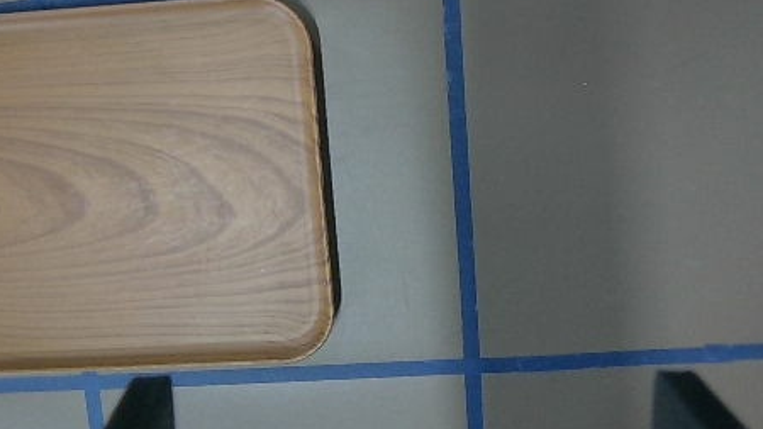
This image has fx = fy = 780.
Q: Where is the tray at x=68, y=189 left-right relative to the gripper fingers, and how far? Tell me briefly.
A: Roughly 18.4 cm left for the tray at x=68, y=189.
Q: In the approach direction, what's the distance between the fingertips and the tray at x=68, y=189? Tell me briefly.
A: The tray at x=68, y=189: 32.2 cm.
